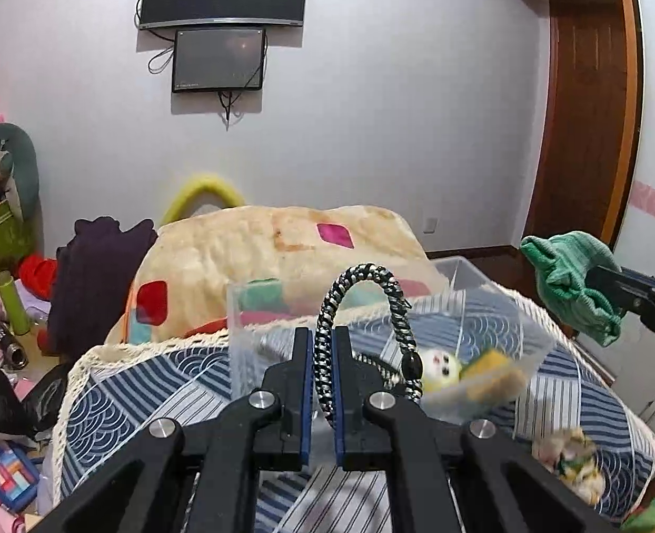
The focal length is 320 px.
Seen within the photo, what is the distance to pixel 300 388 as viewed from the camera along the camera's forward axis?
0.294ft

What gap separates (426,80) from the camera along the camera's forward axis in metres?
1.453

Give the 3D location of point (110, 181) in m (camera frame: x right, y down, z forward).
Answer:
(-1.004, -0.387, 1.215)

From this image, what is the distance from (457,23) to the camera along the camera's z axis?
52.28 inches

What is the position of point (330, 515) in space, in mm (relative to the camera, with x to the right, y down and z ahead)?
(3, 172, 175)

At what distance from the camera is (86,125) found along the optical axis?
3.452 feet

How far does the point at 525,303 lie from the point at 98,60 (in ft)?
5.511

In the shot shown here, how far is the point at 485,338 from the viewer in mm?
311

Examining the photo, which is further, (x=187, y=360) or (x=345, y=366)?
(x=187, y=360)

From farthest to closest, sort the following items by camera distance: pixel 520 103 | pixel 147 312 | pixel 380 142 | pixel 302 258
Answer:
pixel 520 103
pixel 380 142
pixel 302 258
pixel 147 312

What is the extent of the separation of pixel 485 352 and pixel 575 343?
1.403 meters

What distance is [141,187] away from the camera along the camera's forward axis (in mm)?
1286

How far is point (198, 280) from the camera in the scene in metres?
0.593

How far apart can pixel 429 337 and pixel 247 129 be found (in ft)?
4.257

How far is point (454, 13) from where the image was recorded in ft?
4.245

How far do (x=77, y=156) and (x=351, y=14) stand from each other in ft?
4.769

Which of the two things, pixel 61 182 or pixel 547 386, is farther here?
pixel 61 182

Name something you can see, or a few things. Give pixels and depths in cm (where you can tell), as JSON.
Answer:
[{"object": "floor", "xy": [35, 347]}, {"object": "yellow sponge", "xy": [492, 374], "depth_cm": 19.8}, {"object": "black-and-white braided cord", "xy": [363, 271]}, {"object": "clear plastic bin", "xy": [524, 331]}, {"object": "blue patterned bedspread", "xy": [150, 395], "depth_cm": 25.2}, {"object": "cream blanket", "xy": [281, 252], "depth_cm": 68.7}]
